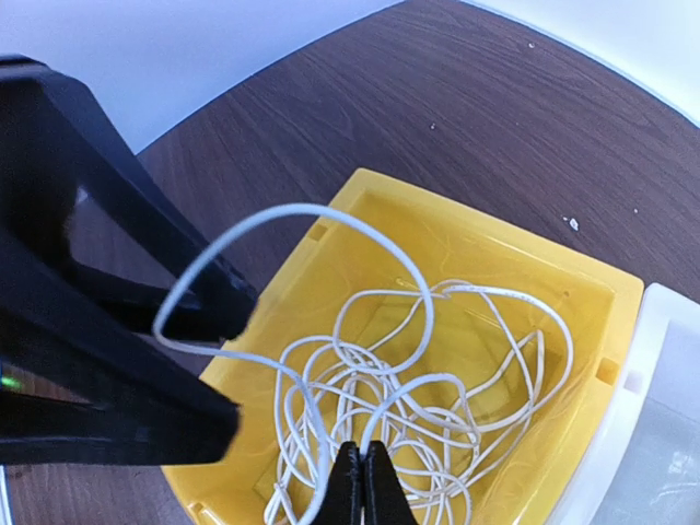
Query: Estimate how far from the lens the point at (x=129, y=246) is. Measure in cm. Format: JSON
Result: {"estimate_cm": 29}
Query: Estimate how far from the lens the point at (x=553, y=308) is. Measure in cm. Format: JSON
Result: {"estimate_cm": 12}
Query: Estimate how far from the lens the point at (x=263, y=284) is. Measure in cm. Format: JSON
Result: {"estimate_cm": 23}
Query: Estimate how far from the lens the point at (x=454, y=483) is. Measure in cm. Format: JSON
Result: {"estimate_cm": 14}
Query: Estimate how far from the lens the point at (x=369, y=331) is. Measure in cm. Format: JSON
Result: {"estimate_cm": 20}
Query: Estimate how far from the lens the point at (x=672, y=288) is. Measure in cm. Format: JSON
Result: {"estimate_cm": 16}
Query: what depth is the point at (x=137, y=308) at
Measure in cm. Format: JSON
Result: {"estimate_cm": 8}
